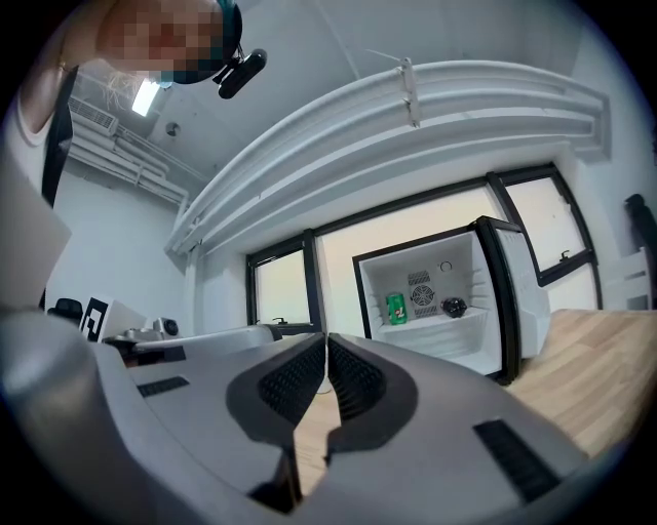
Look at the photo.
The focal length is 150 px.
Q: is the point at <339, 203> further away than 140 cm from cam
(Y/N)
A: N
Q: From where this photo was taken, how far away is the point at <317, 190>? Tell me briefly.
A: 118.0 cm.
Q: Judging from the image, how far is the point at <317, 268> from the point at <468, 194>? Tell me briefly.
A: About 142.1 cm apart.
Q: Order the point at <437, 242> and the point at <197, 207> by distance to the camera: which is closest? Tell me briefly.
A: Pretty sure it's the point at <437, 242>.
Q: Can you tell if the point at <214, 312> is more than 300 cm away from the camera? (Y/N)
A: N
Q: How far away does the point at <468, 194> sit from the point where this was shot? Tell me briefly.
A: Close to 94.6 cm.
